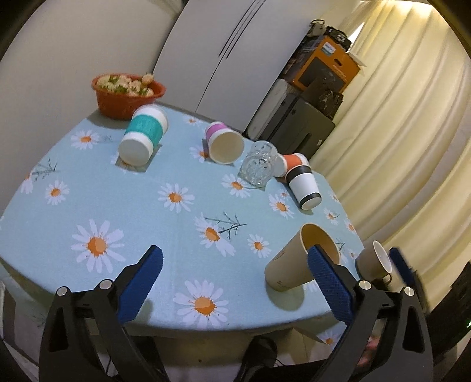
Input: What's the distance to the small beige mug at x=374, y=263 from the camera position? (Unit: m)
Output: 0.308 meters
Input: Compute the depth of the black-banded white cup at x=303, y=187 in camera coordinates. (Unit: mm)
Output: 400 millimeters
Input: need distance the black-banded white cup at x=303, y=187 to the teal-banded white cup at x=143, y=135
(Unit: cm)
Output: 34.2 centimeters
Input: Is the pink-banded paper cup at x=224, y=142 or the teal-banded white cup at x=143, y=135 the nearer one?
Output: the teal-banded white cup
